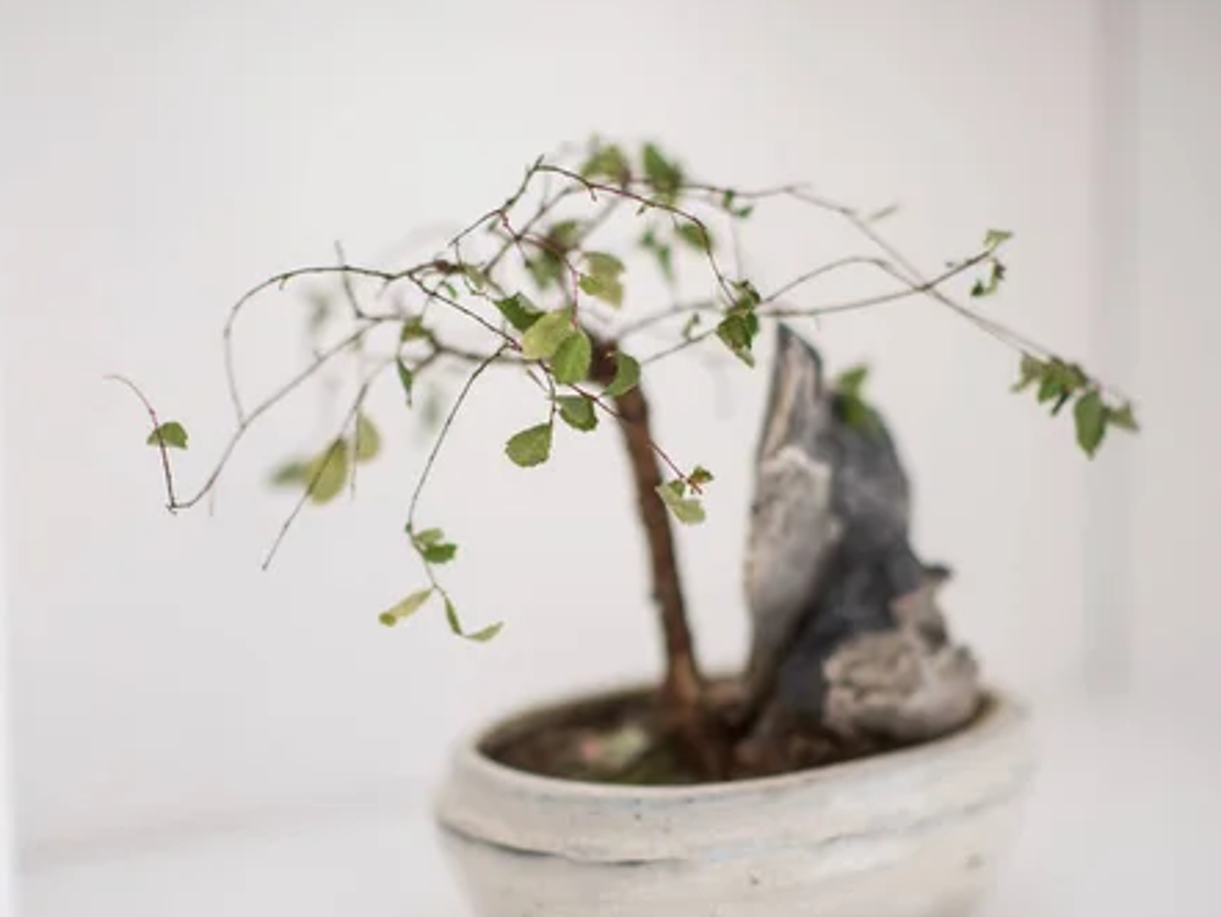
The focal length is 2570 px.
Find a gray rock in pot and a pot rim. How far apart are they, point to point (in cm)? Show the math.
Gray rock in pot: pixel (841, 575), depth ≈ 75.2 cm
Pot rim: pixel (719, 791), depth ≈ 68.6 cm
Offset in the image plane ≈ 6.8 cm
Depth offset = 75.2 - 68.6 = 6.6 cm
Total distance = √(offset in the image plane² + depth offset²) = √(6.8² + 6.6²) = 9.5 cm
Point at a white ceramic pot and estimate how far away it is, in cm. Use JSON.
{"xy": [730, 865], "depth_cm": 68.4}
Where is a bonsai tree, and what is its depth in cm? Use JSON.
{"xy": [595, 365], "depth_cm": 72.3}
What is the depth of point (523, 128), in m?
0.923
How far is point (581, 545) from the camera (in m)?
0.965
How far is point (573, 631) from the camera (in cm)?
96.9
